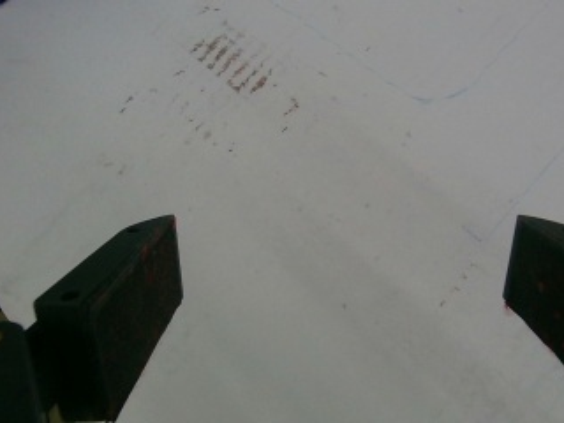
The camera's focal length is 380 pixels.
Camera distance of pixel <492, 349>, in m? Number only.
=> 0.225
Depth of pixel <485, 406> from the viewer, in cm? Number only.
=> 21.6
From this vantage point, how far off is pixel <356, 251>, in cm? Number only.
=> 26.0
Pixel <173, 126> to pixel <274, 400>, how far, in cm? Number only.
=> 22.4
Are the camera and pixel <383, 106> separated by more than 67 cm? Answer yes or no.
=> no
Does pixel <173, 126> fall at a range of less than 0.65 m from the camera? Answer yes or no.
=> yes
